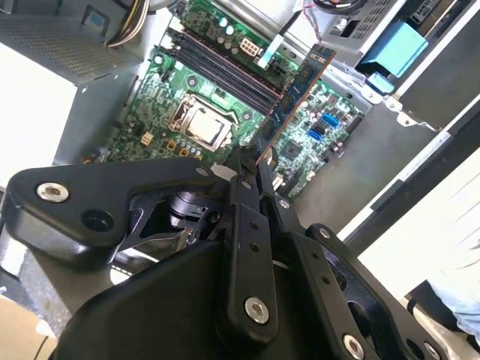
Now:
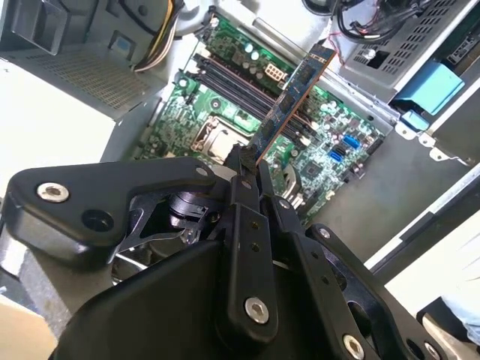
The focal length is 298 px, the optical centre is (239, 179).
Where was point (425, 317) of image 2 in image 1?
[416, 308]
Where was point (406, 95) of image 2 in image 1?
[372, 57]
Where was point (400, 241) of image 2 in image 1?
[371, 210]
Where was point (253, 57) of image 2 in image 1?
[228, 32]
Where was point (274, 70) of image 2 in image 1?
[249, 45]
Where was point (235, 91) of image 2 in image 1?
[212, 68]
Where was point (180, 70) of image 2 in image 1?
[155, 47]
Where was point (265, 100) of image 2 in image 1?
[242, 77]
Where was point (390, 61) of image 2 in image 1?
[359, 27]
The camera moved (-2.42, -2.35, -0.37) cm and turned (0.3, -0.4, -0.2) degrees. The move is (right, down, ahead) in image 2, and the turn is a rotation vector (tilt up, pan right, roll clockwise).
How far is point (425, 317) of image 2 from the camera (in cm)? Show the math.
Match in image 1: (416, 308)
Lens distortion: small
Corrected for the turn = (416, 308) rotated by (-0.3, 0.4, 0.2) degrees = (419, 311)
Parallax in x = 419 - 425 = -6 px, too small to triangulate
Estimated depth ~ 99.7 cm
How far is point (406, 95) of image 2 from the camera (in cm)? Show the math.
Match in image 1: (372, 57)
Lens distortion: small
Corrected for the turn = (372, 57) rotated by (-0.3, 0.4, 0.2) degrees = (375, 59)
Parallax in y = 59 - 95 = -36 px
Pixels from centre = 59 - 179 = -120 px
Depth = (focal length * move down - pixels from centre * move ahead) / parallax = (298 * (-2.35) - (-120) * (-0.37)) / (-36) = (-700.3 - 44.4) / (-36) = -744.7 / (-36) = 20.7 cm
